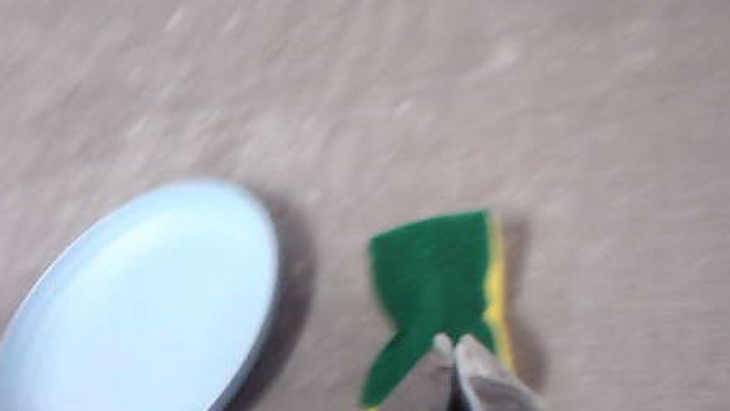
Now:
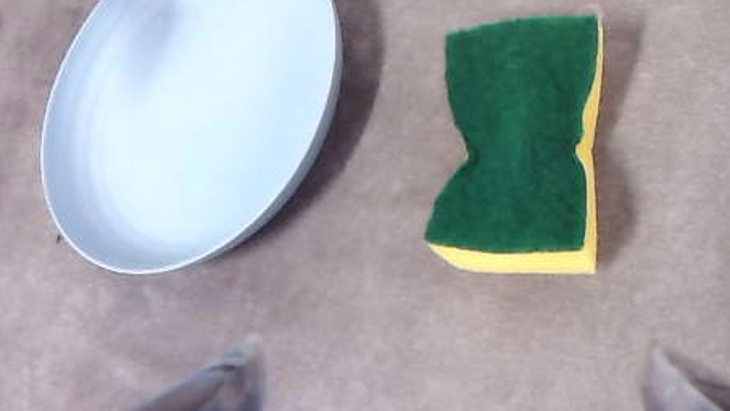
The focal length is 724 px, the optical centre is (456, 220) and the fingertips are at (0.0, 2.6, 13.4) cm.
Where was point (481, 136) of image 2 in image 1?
[403, 315]
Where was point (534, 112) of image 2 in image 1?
[446, 288]
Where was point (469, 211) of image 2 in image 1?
[399, 373]
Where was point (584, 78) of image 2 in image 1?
[485, 255]
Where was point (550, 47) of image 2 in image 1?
[455, 235]
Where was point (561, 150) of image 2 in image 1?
[473, 316]
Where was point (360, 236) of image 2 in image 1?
out of view
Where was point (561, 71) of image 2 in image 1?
[466, 252]
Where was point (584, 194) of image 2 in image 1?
[496, 346]
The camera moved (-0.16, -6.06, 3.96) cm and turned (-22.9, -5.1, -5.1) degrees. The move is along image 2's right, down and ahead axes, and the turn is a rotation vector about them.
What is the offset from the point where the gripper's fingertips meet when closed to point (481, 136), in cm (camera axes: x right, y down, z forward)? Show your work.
Same point in image 1: (403, 315)
Lens distortion: small
With the camera's turn undone = (403, 315) rotated by (22.9, 5.1, 5.1) degrees = (473, 18)
Disparity in y = 18 − 136 = -118 px
Pixels from centre = 18 − 220 = -202 px
Depth = (focal length × move down − pixels from centre × move ahead) ÷ disparity = (724 × (-6.06) − (-202) × 3.96) ÷ (-118) = (-4387.44 − (-799.92)) ÷ (-118) = -3587.52 ÷ (-118) = 30.4 cm
Right of the camera = (x − centre x) × depth ÷ focal length = (481 − 456) × 30.4 ÷ 724 = 1.0 cm
Down from the camera = (y − centre y) × depth ÷ focal length = (136 − 220) × 30.4 ÷ 724 = -3.5 cm
From the fingertips = (right, down, depth) − fingertips = (1.0, -3.5, 30.4) − (0.0, 2.6, 13.4) = (1.0, -6.1, 17.0) cm
Is that point where the fingertips would close? no
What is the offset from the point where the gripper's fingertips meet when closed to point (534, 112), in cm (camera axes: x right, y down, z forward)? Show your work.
Same point in image 1: (446, 288)
Lens distortion: small
With the camera's turn undone = (446, 288) rotated by (22.9, 5.1, 5.1) degrees = (520, -7)
Disparity in y = -7 − 112 = -119 px
Pixels from centre = -7 − 220 = -227 px
Depth = (focal length × move down − pixels from centre × move ahead) ÷ disparity = (724 × (-6.06) − (-227) × 3.96) ÷ (-119) = (-4387.44 − (-898.92)) ÷ (-119) = -3488.52 ÷ (-119) = 29.3 cm
Right of the camera = (x − centre x) × depth ÷ focal length = (534 − 456) × 29.3 ÷ 724 = 3.2 cm
Down from the camera = (y − centre y) × depth ÷ focal length = (112 − 220) × 29.3 ÷ 724 = -4.4 cm
From the fingertips = (right, down, depth) − fingertips = (3.2, -4.4, 29.3) − (0.0, 2.6, 13.4) = (3.2, -7.0, 15.9) cm
Is that point where the fingertips would close? no
